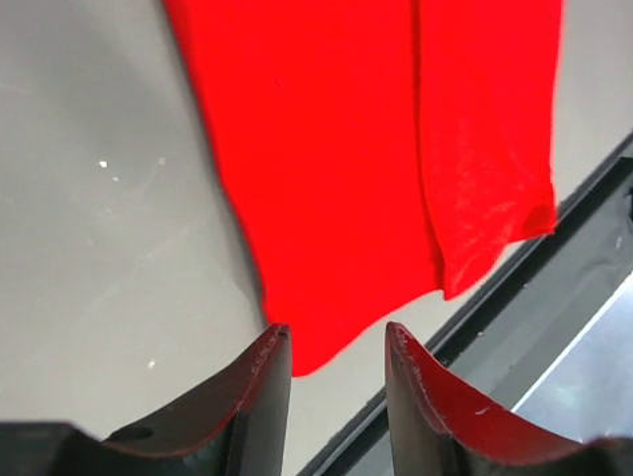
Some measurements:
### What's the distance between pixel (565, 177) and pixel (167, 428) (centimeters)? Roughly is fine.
about 36 cm

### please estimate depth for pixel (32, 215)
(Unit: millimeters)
about 185 mm

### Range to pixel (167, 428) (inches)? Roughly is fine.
about 3 in

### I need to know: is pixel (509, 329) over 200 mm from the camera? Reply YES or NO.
YES

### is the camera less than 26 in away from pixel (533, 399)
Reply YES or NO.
YES

